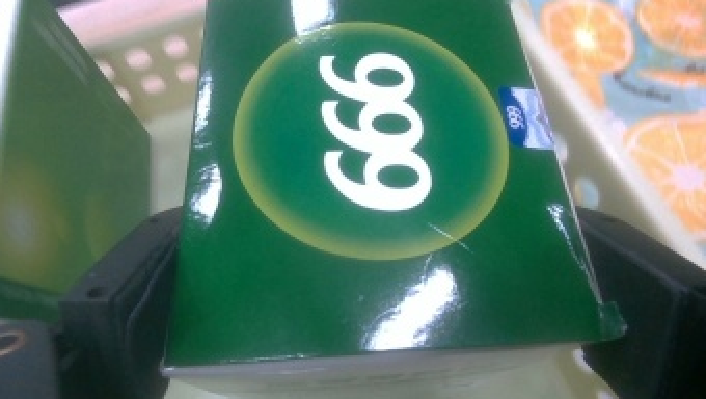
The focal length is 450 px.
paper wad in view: No
green box pixel: (370, 183)
